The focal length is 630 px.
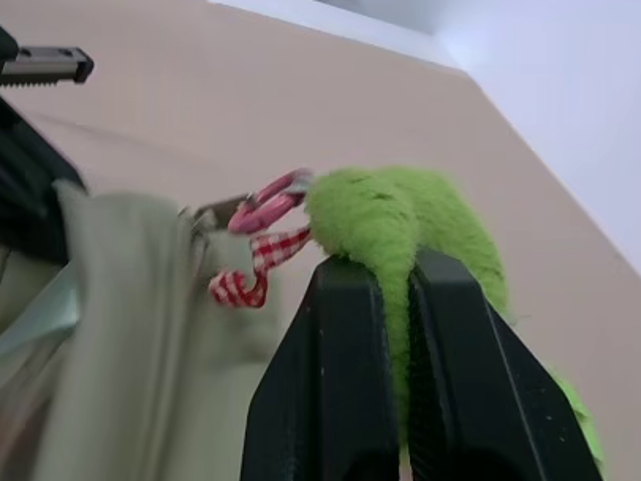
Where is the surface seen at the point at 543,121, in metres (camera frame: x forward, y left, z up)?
(0.744, -0.268, 0.144)

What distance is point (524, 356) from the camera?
0.072 m

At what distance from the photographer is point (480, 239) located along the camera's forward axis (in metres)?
0.109

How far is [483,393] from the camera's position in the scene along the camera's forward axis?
0.216 ft

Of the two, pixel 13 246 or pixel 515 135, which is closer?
pixel 13 246

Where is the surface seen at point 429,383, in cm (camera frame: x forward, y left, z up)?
(7.0, -1.2, -1.6)

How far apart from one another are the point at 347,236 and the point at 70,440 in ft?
0.315

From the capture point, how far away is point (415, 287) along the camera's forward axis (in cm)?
7.8

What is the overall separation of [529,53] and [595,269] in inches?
12.38

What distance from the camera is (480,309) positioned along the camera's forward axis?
7.5 cm

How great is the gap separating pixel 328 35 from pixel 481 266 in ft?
2.391

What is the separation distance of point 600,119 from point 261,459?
705 millimetres

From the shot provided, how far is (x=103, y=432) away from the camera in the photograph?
0.497 ft

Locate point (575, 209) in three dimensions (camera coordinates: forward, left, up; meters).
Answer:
(0.684, -0.279, 0.034)

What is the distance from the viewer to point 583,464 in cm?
6.2

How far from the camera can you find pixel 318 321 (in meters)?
0.073

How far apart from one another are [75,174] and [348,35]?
0.674 meters

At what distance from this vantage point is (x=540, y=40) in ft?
2.481

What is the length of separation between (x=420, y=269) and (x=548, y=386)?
2.1 centimetres
